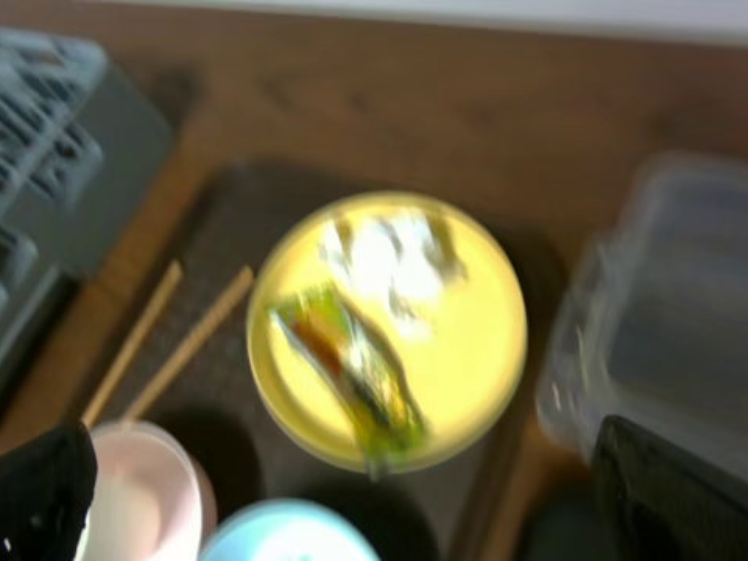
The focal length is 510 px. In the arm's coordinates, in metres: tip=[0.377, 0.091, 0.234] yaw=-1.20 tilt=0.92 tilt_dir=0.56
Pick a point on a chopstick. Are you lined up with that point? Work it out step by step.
Chopstick: pixel (232, 295)
Spot straight below the gripper: (431, 513)
Gap right in the image ≈ -0.139 m
Gap up in the image ≈ 0.154 m
Image right, in the arm's axes = (cos(yaw), sin(yaw)) = (cos(-1.20), sin(-1.20)) = (0.362, -0.932)
Image up, in the arm's axes = (-sin(yaw), cos(yaw)) = (0.932, 0.362)
Move = gap right × image right + gap up × image up = -0.139 × (0.362, -0.932) + 0.154 × (0.932, 0.362) = (0.093, 0.185) m
New position = tip + move = (0.377, 0.091) + (0.093, 0.185) = (0.470, 0.276) m
Length of the move = √(0.093² + 0.185²) = 0.207 m
Lined up (within 0.02 m)? 0.207 ≥ 0.02, so no
